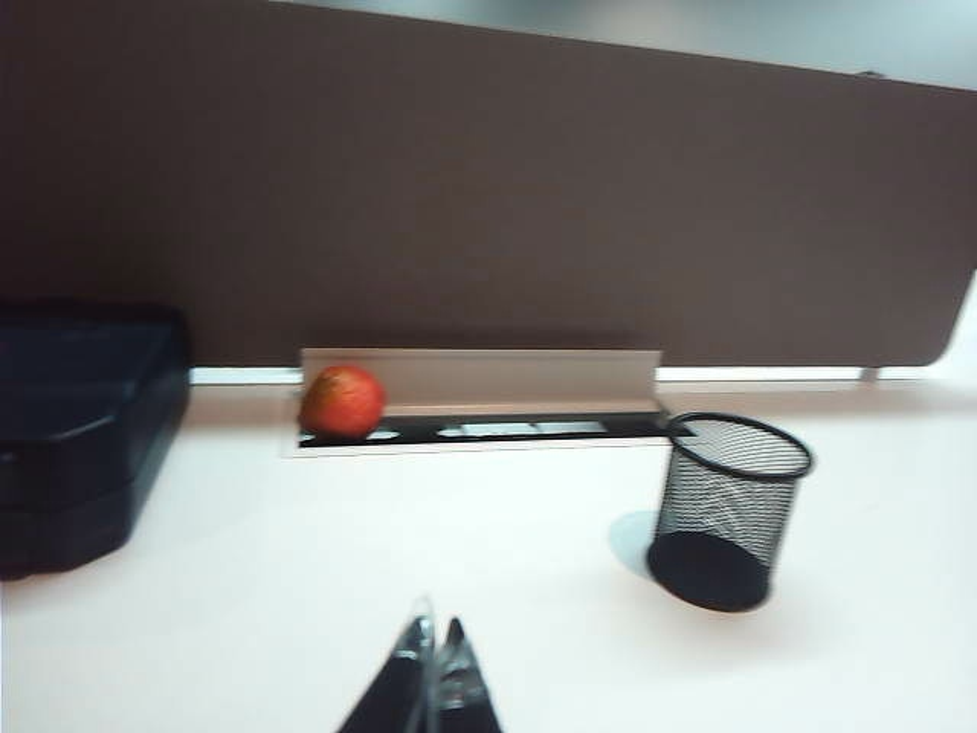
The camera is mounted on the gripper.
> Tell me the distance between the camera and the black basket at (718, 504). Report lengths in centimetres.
About 41.9 cm.
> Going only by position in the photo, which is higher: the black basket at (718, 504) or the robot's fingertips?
The black basket at (718, 504) is higher in the photo.
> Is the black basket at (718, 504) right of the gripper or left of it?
I'm going with right.
